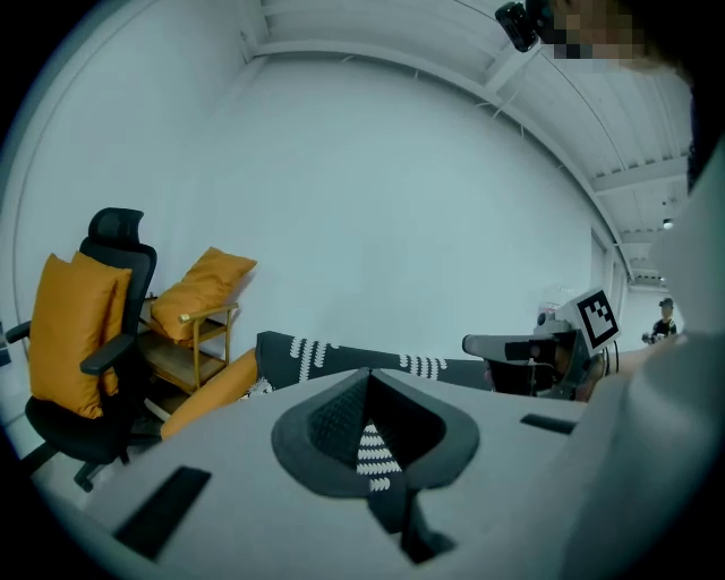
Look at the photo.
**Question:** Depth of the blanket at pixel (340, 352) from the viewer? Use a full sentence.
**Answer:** In camera coordinates, the blanket at pixel (340, 352) has a depth of 83.8 centimetres.

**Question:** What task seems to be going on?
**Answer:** Handling a patterned cloth with grippers

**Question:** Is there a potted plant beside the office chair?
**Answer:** No, there is no potted plant beside the office chair.

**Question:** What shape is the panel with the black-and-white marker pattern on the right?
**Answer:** The marker panel is square.

